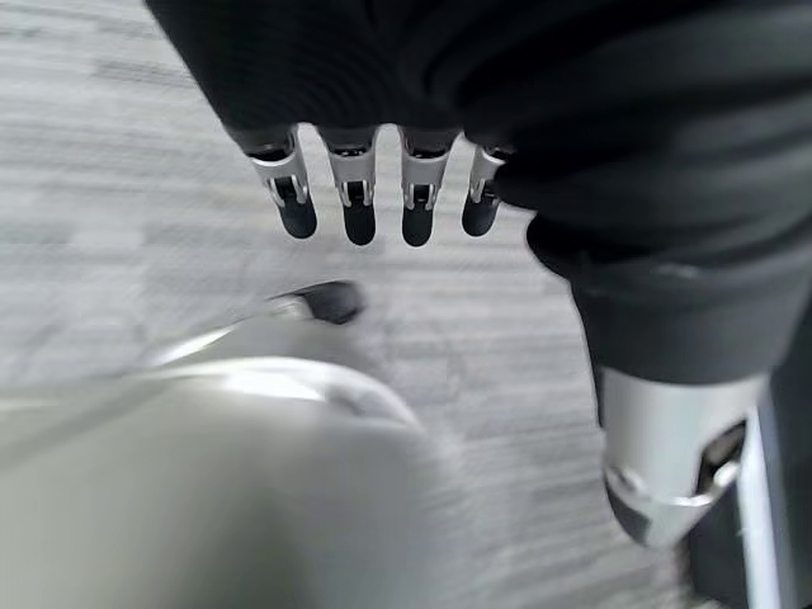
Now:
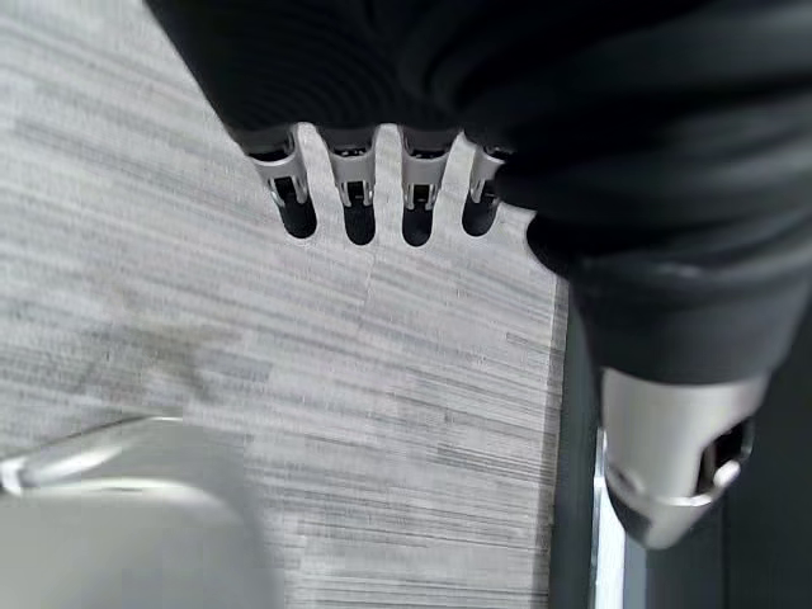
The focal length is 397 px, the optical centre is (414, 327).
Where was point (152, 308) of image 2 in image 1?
[269, 211]
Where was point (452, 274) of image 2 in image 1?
hidden
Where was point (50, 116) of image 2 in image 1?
[126, 48]
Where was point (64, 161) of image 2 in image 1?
[153, 89]
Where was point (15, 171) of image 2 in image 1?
[116, 105]
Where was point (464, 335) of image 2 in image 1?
hidden
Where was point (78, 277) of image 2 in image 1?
[200, 192]
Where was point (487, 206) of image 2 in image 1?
on the gripper
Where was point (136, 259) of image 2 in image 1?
[242, 169]
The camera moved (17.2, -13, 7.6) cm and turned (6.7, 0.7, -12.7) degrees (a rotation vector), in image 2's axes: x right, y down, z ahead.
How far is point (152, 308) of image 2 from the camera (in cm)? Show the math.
Same point in image 1: (269, 211)
Lens distortion: small
With the camera's turn undone = (269, 211) rotated by (-6.7, -0.7, 12.7) degrees = (291, 231)
Parallax in x = 291 − 152 = 139 px
Pixels from centre = 291 − 414 = -123 px
Depth = (focal length × move right − pixels from centre × move ahead) ÷ parallax = (397 × 17.2 − (-123) × 7.6) ÷ 139 = (6828.4 − (-934.8)) ÷ 139 = 7763.2 ÷ 139 = 55.9 cm
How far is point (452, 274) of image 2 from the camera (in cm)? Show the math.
Same point in image 1: hidden, so can't triangulate
Depth by eye ≈ 77.0 cm
